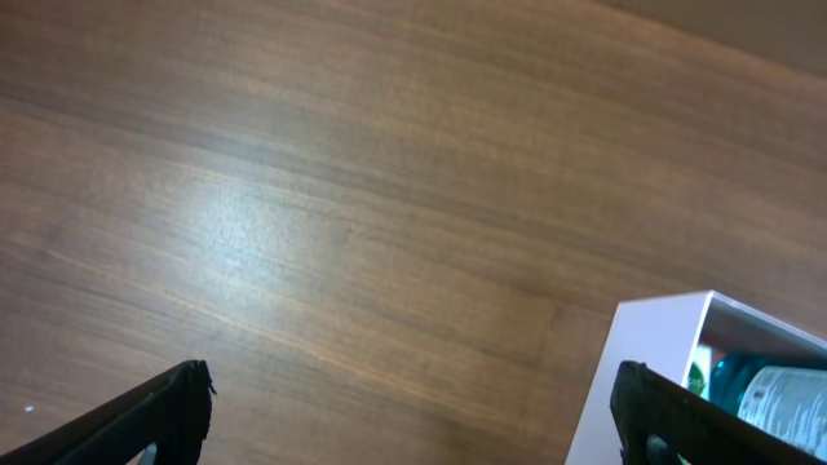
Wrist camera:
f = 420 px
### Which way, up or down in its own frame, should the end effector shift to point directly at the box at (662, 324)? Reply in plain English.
It's down in the gripper's frame.

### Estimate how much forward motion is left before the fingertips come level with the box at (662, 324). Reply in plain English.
0.134 meters.

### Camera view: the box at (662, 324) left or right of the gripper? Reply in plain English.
Right for the box at (662, 324).

